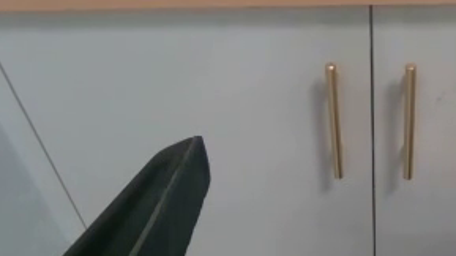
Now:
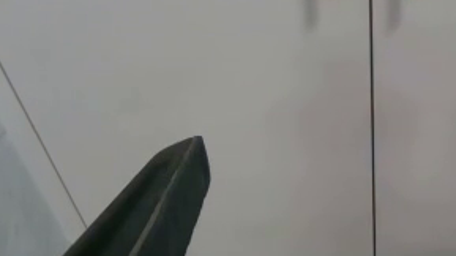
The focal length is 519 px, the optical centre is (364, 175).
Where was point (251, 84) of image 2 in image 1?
[276, 227]
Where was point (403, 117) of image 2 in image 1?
[399, 249]
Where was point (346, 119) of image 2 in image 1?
[352, 249]
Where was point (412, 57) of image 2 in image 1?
[406, 211]
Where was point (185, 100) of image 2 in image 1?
[223, 237]
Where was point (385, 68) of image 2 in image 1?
[384, 218]
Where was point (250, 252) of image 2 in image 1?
out of view
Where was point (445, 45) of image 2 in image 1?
[432, 203]
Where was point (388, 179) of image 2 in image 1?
out of view
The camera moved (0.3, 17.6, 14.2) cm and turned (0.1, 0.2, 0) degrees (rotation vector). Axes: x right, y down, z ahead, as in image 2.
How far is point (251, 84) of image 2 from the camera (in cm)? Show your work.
In image 1: (276, 227)
Lens distortion: small
Without the rotation = (276, 227) rotated by (-0.1, -0.2, 0) degrees = (274, 228)
Shift in y = 228 - 84 = 144 px
Pixels from centre = 228 - 175 = 53 px
Depth = (focal length * move down - pixels from centre * move ahead) / shift = (519 * 17.6 - 53 * 14.2) / 144 = (9134.4 - 752.6) / 144 = 8381.8 / 144 = 58.2 cm
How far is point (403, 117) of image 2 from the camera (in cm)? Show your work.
In image 1: (399, 249)
Lens distortion: small
Without the rotation = (399, 249) rotated by (-0.1, -0.2, 0) degrees = (397, 250)
Shift in y = 250 - 117 = 133 px
Pixels from centre = 250 - 175 = 75 px
Depth = (focal length * move down - pixels from centre * move ahead) / shift = (519 * 17.6 - 75 * 14.2) / 133 = (9134.4 - 1065) / 133 = 8069.4 / 133 = 60.7 cm
